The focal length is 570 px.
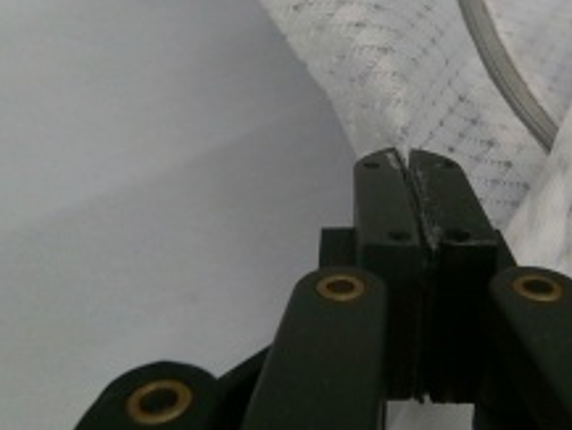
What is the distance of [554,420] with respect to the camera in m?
0.056

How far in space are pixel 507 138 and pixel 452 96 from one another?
0.021m

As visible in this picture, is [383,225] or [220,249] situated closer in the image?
[383,225]

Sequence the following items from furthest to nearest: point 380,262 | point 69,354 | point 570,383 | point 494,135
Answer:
point 494,135 > point 69,354 > point 380,262 > point 570,383

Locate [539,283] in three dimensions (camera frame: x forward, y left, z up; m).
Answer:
(0.074, -0.034, -0.009)

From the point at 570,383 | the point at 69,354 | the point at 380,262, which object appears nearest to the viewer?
the point at 570,383

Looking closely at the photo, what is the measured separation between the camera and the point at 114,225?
0.144 metres

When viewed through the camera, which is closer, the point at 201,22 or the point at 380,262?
the point at 380,262

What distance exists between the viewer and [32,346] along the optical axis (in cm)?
13.1

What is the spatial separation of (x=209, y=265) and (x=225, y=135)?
37 millimetres

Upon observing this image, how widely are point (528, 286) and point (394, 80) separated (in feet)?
0.252

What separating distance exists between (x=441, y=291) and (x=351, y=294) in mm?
16

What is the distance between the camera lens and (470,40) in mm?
174

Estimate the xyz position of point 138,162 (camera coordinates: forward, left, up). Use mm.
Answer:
(152, 38, 14)

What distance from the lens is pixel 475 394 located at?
83 mm

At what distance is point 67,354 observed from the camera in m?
0.131

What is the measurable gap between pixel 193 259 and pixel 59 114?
2.04 inches

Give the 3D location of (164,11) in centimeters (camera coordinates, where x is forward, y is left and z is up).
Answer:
(17.2, 3.6, 6.0)

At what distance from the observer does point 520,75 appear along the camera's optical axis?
0.173 metres

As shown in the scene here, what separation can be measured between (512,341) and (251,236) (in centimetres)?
9.2

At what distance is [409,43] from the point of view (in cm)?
15.2

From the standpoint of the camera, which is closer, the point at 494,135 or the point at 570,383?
the point at 570,383

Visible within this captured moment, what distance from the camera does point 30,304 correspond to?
0.134 meters
